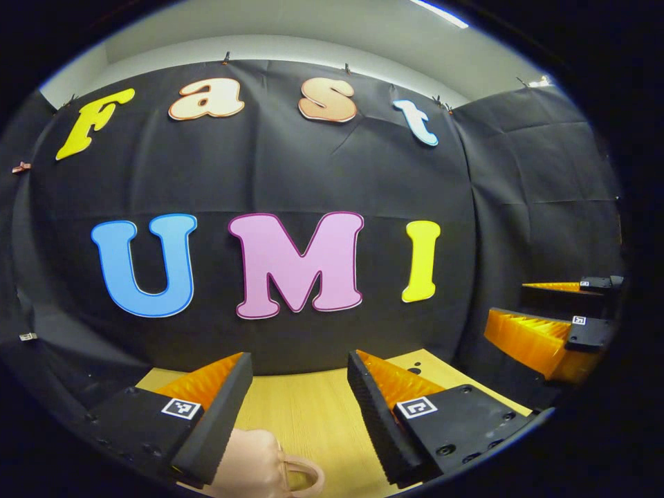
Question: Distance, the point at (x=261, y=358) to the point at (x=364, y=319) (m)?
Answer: 0.357 metres.

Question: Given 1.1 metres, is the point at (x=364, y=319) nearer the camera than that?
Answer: Yes.

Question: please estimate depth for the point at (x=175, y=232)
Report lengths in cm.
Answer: 46.7 centimetres.

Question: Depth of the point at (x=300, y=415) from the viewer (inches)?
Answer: 17.8 inches.

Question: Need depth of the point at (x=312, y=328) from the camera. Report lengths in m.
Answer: 0.627 metres.

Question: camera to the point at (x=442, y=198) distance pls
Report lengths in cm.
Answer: 76.3 centimetres.

